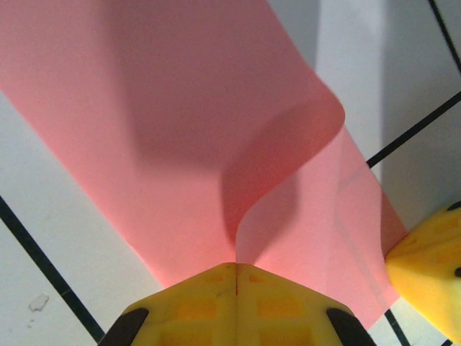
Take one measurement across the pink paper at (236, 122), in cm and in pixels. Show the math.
Real size: about 9.8 cm
Edge pixels: (113, 224), (306, 65)
Size in the image = sqrt((306 - 113)^2 + (224 - 65)^2) = 250 px
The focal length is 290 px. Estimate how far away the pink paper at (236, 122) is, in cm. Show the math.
Distance from the camera = focal length * real size / size in the image = 290 * 9.8 / 250 = 11.4 cm
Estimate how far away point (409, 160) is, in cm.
13.4
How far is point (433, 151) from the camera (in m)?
0.14
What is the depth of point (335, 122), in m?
0.12
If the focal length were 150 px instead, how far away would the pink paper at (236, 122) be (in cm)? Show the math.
Distance from the camera = focal length * real size / size in the image = 150 * 9.8 / 250 = 5.9 cm
